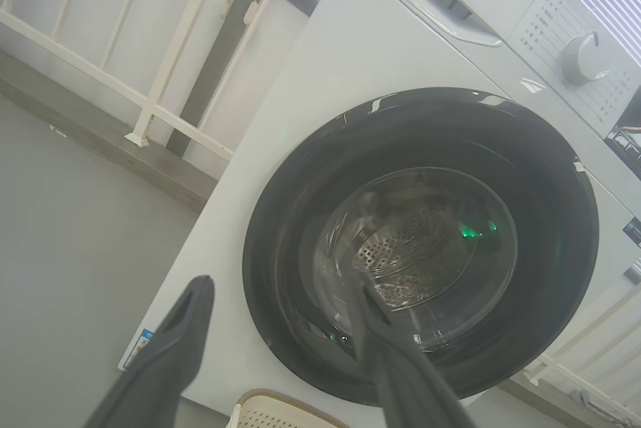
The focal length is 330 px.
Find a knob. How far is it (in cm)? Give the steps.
Position in the image: (586, 56)
Endpoints: (579, 36), (592, 81)
Span in pixels = sqrt((592 - 579)**2 + (81 - 36)**2) = 47 px
Physical span ~ 5.3 cm
Depth = focal length * physical span / span in pixels = 330 * 5.3 / 47 = 37.2 cm
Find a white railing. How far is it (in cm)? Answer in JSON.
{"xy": [153, 103], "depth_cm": 122.9}
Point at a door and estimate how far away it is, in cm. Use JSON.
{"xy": [550, 244], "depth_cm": 42.9}
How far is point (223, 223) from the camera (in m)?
0.455
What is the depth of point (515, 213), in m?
0.429
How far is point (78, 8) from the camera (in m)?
1.096
